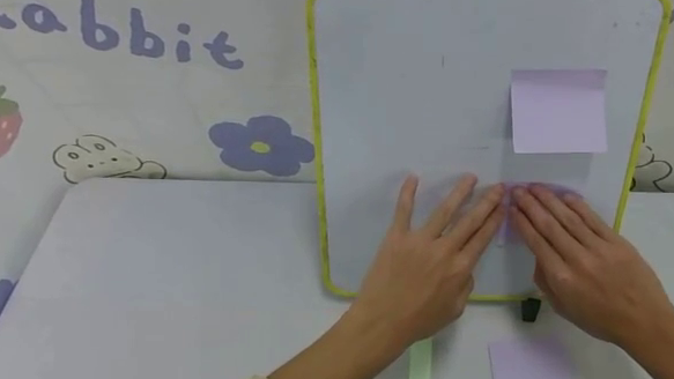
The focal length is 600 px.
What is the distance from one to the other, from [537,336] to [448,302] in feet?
0.559

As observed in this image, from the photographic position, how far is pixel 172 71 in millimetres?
609

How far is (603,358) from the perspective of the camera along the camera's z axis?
583 mm

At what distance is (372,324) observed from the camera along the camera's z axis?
44.8 cm

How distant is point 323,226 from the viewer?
58.4 cm

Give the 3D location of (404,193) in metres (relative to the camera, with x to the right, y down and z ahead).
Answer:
(0.057, 0.003, 0.511)

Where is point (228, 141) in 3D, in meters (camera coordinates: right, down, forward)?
(-0.122, -0.062, 0.706)

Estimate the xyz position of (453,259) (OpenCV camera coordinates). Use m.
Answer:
(0.096, 0.063, 0.491)

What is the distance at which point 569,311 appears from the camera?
0.485 meters

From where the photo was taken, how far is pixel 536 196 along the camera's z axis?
51.6 centimetres

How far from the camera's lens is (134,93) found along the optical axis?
2.143 ft

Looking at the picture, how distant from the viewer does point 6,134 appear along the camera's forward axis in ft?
2.193

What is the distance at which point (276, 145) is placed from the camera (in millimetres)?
701
